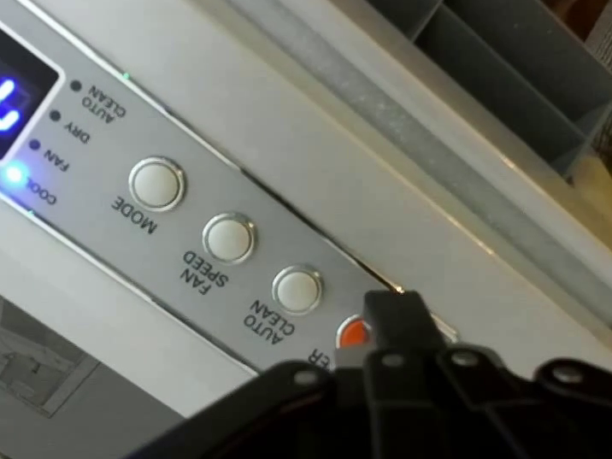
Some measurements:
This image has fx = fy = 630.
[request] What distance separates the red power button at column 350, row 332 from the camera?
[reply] 7.5in
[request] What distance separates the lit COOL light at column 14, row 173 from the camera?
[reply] 6.7in
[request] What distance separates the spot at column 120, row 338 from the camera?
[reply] 7.3in
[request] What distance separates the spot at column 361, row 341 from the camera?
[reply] 7.5in
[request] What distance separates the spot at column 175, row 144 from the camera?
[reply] 6.8in
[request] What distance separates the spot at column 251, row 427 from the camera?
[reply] 4.0in
